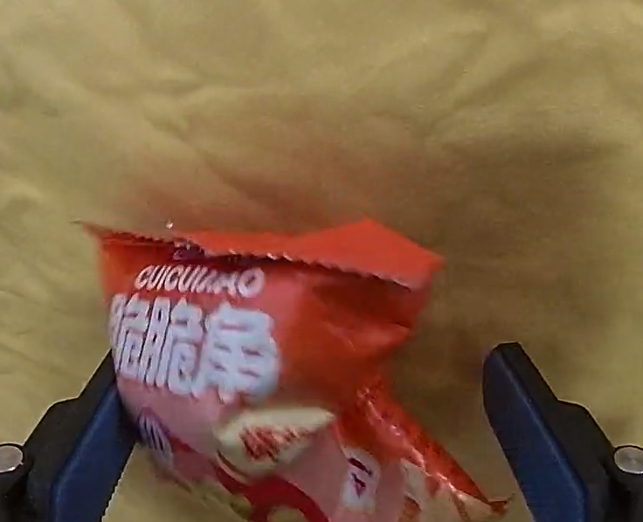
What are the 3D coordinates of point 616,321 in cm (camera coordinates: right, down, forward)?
(6.3, 1.4, 10.3)

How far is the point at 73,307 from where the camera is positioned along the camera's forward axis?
0.120 metres

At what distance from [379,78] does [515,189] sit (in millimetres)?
34

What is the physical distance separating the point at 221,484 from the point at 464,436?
0.194 ft

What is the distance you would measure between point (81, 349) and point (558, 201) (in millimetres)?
114

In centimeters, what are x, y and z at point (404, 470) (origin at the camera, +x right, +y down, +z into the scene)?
(1.3, 3.4, 8.3)

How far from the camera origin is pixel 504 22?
8.8cm

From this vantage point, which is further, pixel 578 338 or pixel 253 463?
pixel 578 338

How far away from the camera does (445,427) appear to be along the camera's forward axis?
11.7 cm

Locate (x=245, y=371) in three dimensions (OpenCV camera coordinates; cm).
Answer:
(-1.1, 1.7, 7.9)

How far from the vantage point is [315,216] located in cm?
10.6

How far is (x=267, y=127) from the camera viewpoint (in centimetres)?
10.1

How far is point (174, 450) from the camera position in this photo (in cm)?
8.7

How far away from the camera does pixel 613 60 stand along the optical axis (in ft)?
0.287

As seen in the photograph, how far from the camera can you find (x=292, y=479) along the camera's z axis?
0.267 ft

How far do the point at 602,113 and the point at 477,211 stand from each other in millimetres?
32

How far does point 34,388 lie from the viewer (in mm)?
128

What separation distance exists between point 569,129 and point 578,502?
2.62 inches

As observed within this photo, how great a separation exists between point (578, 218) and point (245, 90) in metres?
0.070

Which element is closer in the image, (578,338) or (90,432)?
(90,432)
